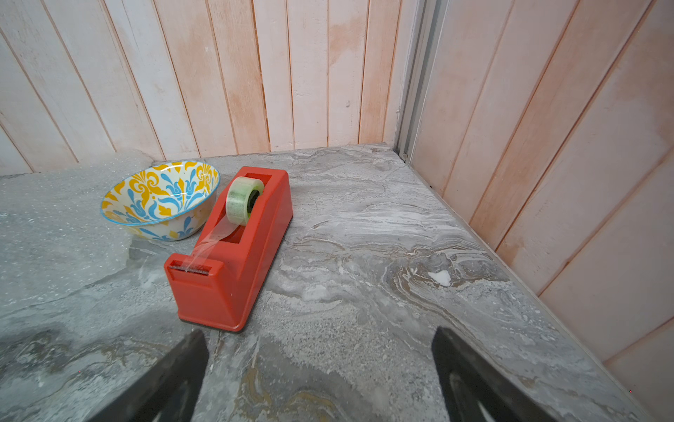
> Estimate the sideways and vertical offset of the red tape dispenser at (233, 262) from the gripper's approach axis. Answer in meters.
left: 0.076 m / down: 0.038 m
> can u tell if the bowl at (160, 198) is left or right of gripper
left
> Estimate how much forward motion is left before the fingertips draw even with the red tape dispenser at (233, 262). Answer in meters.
about 0.094 m
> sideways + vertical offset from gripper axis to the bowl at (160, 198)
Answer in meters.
left: 0.217 m / down: 0.040 m
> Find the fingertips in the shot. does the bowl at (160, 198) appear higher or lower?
higher
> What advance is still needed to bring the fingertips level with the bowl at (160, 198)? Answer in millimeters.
about 219 mm
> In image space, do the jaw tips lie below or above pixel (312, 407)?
above
